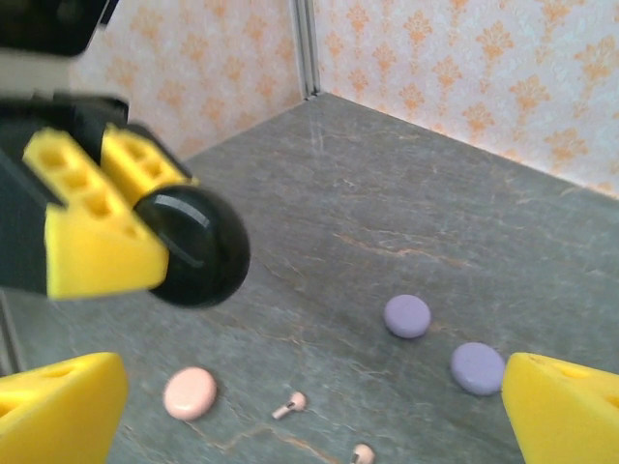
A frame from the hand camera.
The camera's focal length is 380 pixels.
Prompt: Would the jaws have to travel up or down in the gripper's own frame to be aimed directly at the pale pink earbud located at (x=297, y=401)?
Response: The gripper should go down.

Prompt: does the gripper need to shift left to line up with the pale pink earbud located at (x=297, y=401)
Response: Yes

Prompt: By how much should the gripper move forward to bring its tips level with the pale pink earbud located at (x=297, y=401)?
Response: Around 178 mm forward.

